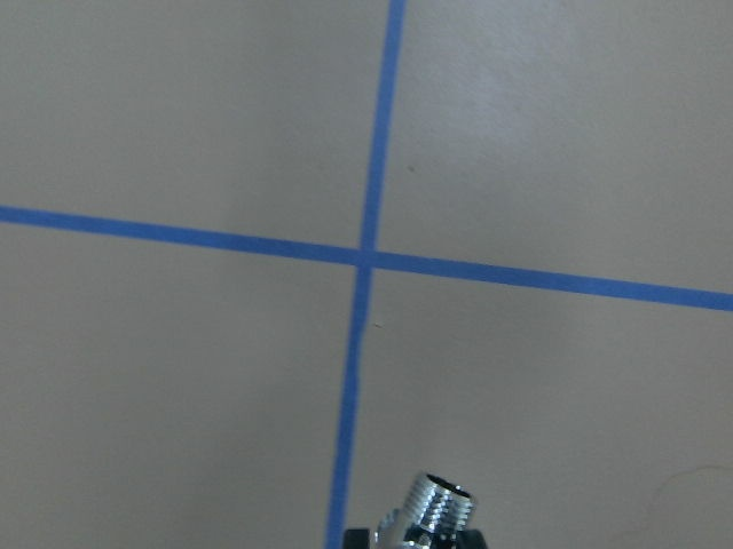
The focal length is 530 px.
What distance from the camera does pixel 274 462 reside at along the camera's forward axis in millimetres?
305

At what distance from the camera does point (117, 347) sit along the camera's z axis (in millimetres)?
315

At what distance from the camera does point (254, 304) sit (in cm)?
31.4

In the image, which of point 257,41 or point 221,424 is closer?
point 221,424

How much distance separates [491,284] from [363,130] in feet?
0.393

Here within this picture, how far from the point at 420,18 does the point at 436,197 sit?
112mm

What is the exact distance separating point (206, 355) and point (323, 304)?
7.5 centimetres

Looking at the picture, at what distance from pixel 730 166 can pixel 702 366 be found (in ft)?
0.386

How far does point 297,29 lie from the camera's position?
327 mm

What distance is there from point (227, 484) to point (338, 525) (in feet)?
0.223

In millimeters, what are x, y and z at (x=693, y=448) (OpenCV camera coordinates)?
(183, 99, 295)

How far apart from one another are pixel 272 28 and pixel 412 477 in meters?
0.283

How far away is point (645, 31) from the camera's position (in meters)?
0.316

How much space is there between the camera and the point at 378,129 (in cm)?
31.9

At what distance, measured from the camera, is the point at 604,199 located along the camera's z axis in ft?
1.013

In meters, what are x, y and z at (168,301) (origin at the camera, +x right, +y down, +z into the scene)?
(-0.118, 0.017, 0.316)

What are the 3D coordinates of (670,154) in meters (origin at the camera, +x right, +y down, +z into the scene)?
(0.178, -0.069, 0.309)

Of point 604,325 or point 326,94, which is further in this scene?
point 326,94

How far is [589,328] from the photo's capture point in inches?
11.93

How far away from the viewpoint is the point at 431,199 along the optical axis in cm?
31.4

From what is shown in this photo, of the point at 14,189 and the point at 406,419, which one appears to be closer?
the point at 406,419
